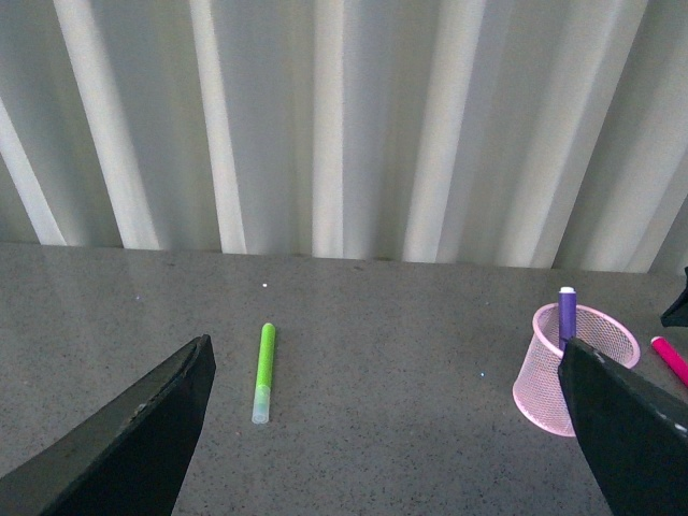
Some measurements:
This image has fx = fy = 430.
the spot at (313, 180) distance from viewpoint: 62.5 centimetres
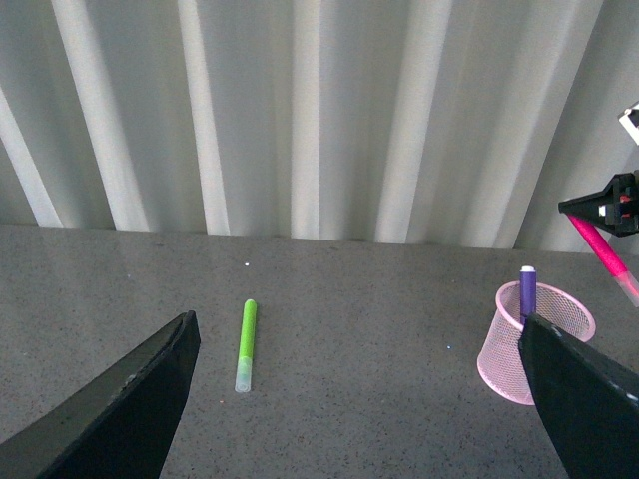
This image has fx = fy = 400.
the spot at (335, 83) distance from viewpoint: 53.7 centimetres
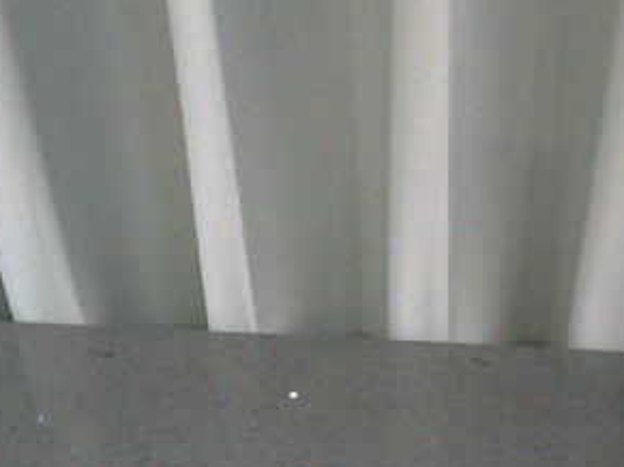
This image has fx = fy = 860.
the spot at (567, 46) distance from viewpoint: 59.0 centimetres
